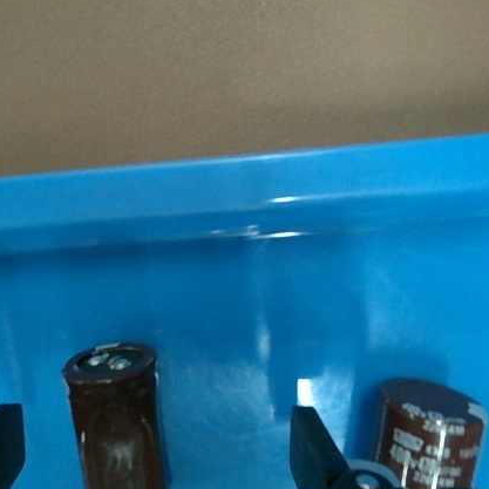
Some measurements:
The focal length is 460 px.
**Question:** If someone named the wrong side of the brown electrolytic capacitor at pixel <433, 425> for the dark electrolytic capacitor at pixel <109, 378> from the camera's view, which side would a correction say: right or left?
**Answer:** left

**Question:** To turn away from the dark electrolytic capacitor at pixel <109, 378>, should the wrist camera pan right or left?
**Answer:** right

